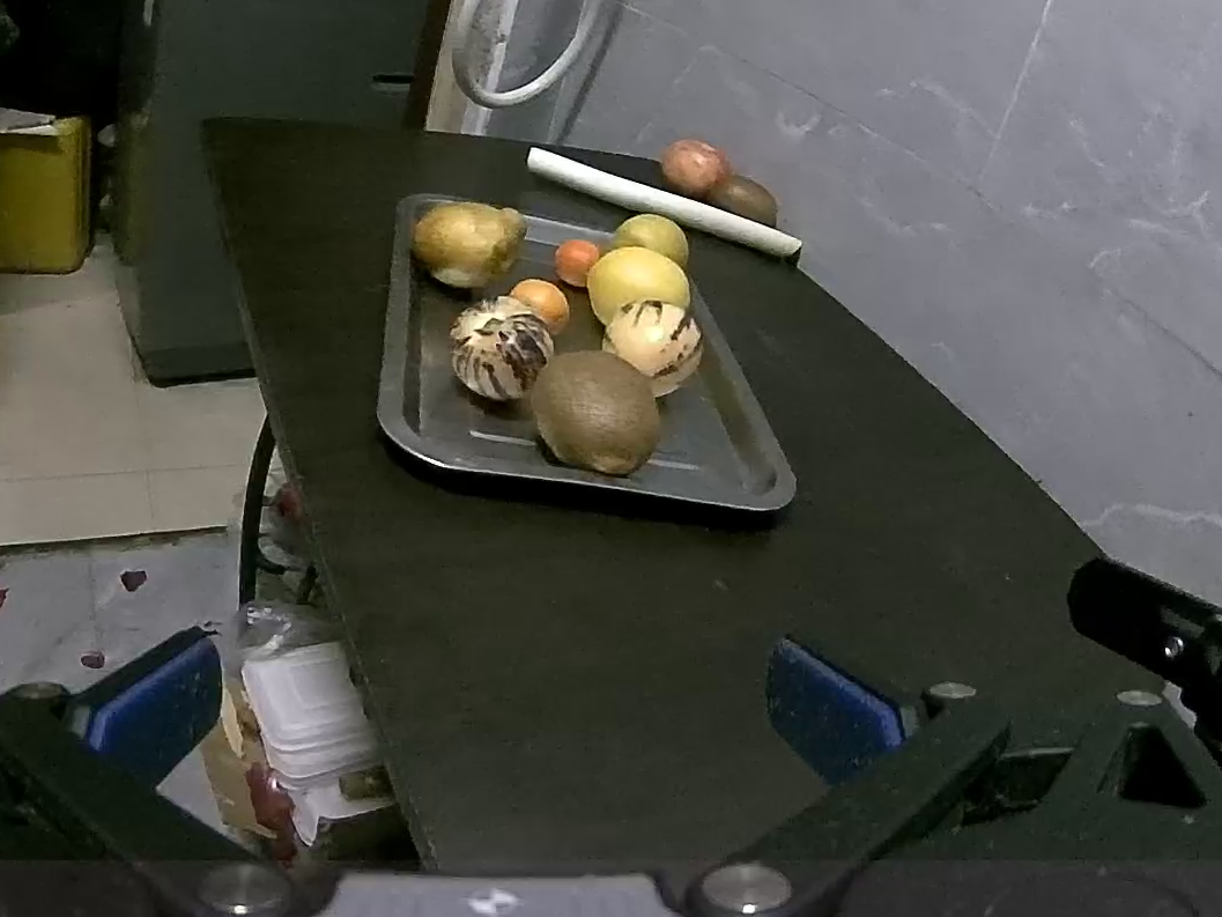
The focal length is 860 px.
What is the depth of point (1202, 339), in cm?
40.0
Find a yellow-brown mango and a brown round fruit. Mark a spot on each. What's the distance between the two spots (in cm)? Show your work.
Yellow-brown mango: at (467, 244), depth: about 48.5 cm
Brown round fruit: at (594, 414), depth: about 38.1 cm
Difference across the image: about 11.7 cm
Depth difference = 48.5 - 38.1 = 10.4 cm
Total distance = sqrt(difference across the image^2 + depth difference^2) = sqrt(11.7^2 + 10.4^2) = 15.7 cm
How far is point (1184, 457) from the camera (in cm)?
41.7
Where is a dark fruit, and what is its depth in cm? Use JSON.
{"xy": [745, 200], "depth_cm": 72.1}
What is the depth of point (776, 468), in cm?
42.3
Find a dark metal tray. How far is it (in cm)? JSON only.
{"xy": [719, 481], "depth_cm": 42.4}
